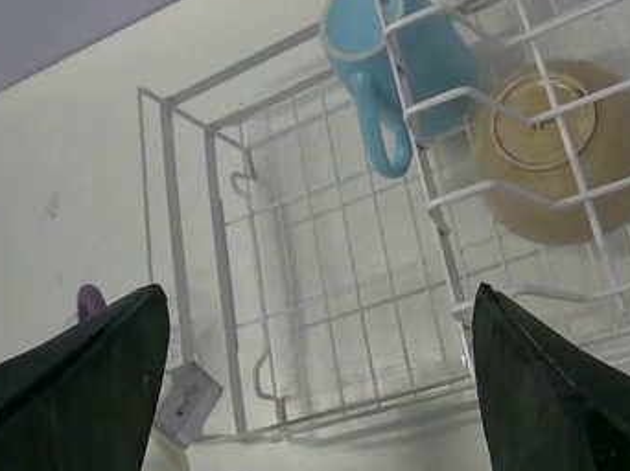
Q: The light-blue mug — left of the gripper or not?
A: no
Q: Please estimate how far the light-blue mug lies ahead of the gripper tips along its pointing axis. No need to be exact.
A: 0.29 m
